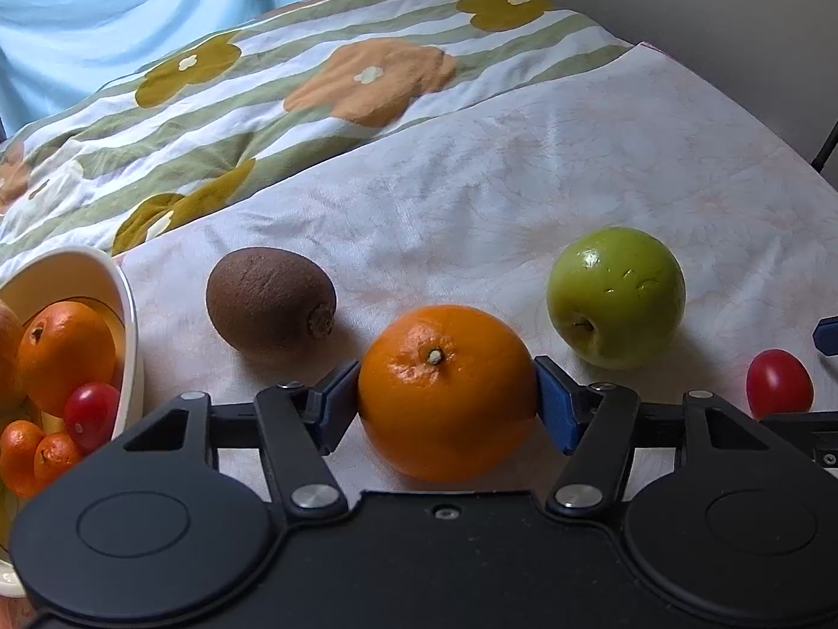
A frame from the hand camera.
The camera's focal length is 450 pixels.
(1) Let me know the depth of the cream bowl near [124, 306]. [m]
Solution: 0.162 m
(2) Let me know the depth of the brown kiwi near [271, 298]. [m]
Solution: 0.167 m
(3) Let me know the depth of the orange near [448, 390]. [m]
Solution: 0.118 m
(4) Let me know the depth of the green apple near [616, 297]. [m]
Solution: 0.144 m
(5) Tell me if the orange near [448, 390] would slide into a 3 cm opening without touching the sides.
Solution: no
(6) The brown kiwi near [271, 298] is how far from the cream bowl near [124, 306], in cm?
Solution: 7.5 cm
